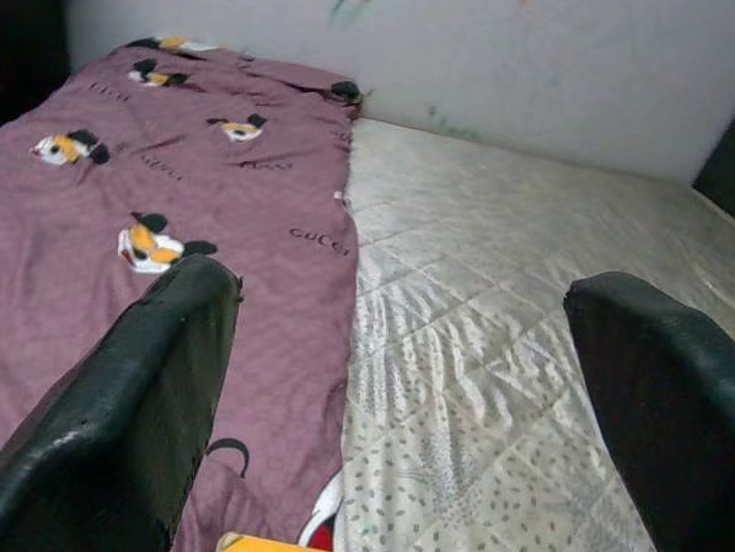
[INFO] the spot at 352,529/the spot at 277,108 farther from lens: the spot at 277,108
[INFO] deeper object, the spot at 114,183 vs the spot at 522,487: the spot at 114,183
[INFO] proximity winner the spot at 672,529 vs the spot at 298,499: the spot at 672,529
[INFO] range the spot at 298,499 to the spot at 627,247: 94.8 cm
[INFO] range to the spot at 627,247: 110.2 cm
